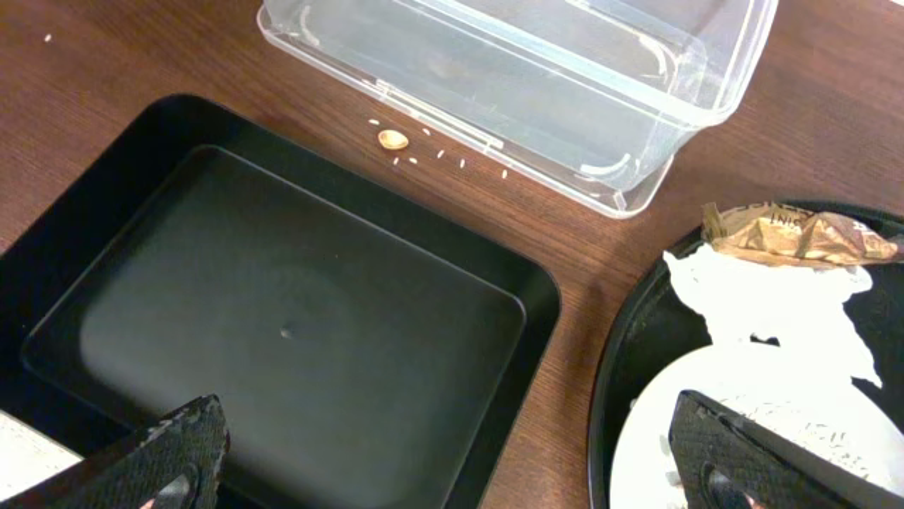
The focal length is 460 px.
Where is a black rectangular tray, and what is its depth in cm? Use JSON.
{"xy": [223, 270], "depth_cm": 28.0}
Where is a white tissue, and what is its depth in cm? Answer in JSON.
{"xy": [757, 301], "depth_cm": 27.1}
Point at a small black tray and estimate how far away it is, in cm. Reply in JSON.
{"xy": [657, 331], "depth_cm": 28.9}
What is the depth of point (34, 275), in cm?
24.8
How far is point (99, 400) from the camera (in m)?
0.25
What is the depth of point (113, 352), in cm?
25.8
